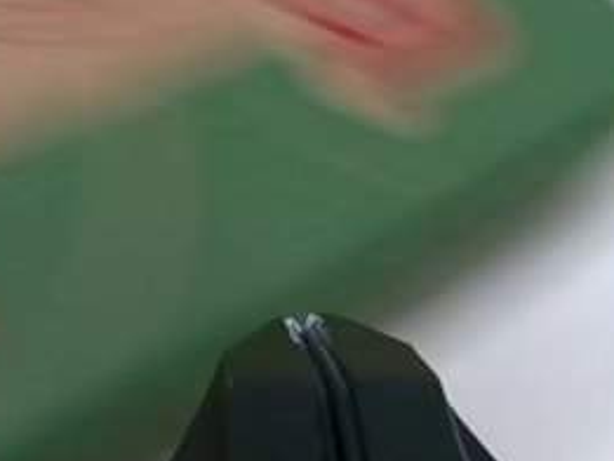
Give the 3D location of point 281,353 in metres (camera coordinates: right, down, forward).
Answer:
(-0.002, 0.011, 0.083)

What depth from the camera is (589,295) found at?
207 mm

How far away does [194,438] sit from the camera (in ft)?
0.250

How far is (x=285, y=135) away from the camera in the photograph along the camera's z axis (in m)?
0.147

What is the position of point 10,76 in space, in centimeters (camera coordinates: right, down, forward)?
(-4.6, -2.4, 14.2)

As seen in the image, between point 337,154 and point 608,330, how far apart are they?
88 millimetres

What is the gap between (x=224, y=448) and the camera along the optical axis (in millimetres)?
70

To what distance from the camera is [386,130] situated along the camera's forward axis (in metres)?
0.153

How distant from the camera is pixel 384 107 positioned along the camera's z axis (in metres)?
0.155

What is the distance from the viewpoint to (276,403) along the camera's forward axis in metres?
0.074

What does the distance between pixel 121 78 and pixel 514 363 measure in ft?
0.327

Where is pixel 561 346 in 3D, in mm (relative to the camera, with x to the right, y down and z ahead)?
(53, 25, 198)

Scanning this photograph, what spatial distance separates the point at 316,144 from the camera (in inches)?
5.81

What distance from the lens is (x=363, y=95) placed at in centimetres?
15.5

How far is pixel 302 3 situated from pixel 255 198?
4.2 cm

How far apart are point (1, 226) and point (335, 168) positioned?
0.052m

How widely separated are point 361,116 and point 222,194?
0.029m
